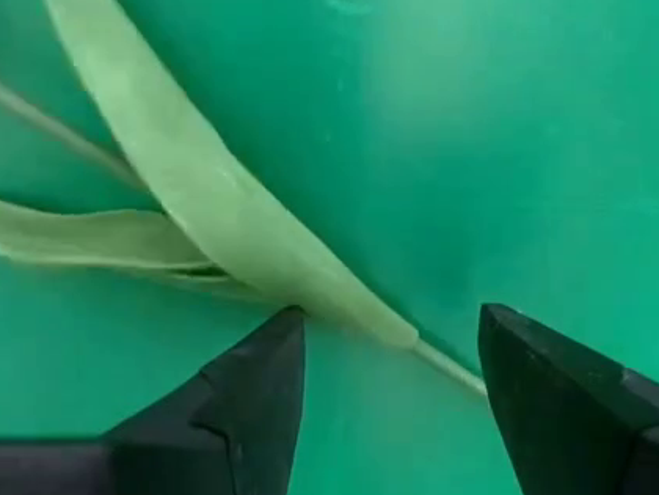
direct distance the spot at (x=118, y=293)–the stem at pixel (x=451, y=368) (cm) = 8.3
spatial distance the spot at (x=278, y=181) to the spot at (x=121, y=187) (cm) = 3.4
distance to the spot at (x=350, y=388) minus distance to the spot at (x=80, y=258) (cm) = 2.3
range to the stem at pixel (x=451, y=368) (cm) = 13.1
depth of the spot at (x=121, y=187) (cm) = 11.0
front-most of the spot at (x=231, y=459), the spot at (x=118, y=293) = spot at (x=231, y=459)
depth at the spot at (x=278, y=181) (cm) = 11.3
